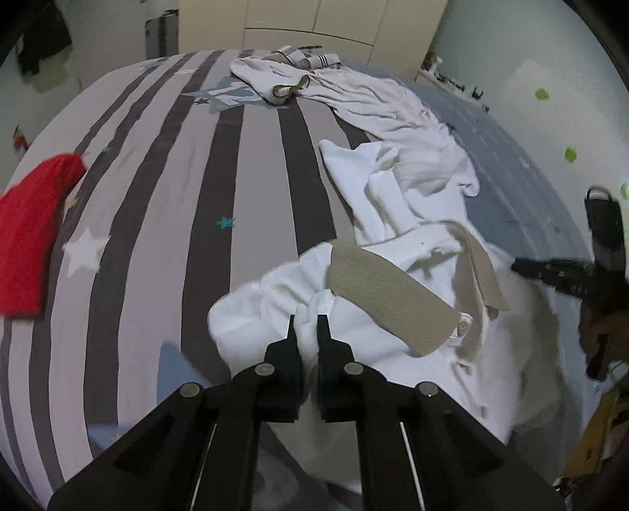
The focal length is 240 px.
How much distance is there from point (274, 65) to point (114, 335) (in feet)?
2.038

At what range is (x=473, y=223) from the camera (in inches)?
11.96

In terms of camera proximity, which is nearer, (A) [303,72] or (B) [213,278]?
(B) [213,278]

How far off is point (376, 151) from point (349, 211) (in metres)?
0.122

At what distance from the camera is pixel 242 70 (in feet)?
1.343

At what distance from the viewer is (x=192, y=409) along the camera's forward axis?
53 mm

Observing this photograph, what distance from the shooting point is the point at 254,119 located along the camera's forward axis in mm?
330

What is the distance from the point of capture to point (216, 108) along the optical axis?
13.24 inches

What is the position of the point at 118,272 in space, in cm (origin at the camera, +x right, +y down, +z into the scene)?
(-17.5, 1.4, 17.1)

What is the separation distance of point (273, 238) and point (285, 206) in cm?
4.1

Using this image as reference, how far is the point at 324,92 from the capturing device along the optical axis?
406mm

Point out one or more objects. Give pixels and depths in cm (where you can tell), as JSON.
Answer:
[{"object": "grey striped cover", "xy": [244, 177], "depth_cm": 25.6}, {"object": "beige collar", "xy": [377, 291], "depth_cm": 14.0}, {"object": "red cloth", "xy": [28, 236]}, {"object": "white polo shirt", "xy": [377, 334], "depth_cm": 13.8}]

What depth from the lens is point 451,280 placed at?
0.625 ft

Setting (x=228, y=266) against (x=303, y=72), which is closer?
(x=228, y=266)

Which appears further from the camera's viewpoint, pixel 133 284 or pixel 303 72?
pixel 303 72

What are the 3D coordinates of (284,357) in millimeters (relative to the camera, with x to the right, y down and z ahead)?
(-9, 38, 86)

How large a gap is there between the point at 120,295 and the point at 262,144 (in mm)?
250

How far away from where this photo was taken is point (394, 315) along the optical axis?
139 mm
